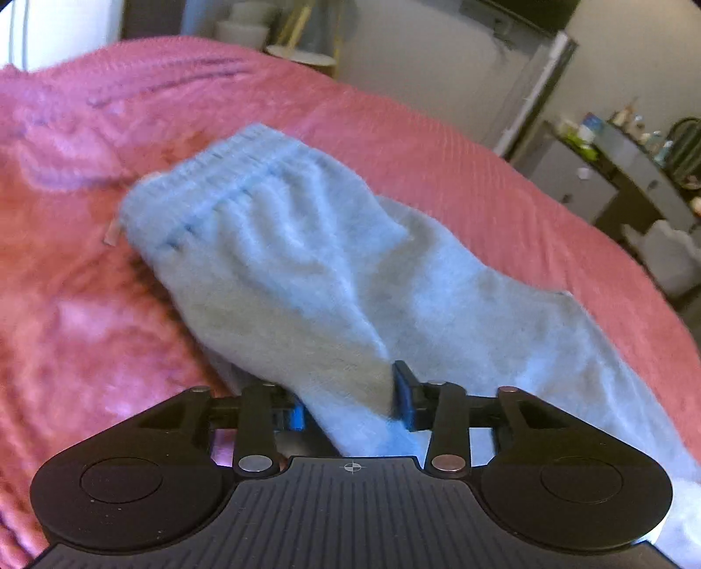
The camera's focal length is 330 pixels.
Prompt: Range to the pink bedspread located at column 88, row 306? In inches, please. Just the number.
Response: 5.9

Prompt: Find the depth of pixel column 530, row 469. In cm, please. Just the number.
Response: 5.4

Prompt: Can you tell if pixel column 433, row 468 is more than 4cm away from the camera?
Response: yes

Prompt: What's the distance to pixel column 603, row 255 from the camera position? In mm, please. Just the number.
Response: 491

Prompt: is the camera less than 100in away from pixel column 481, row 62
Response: yes

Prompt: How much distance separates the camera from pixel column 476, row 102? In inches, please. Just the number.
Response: 58.7

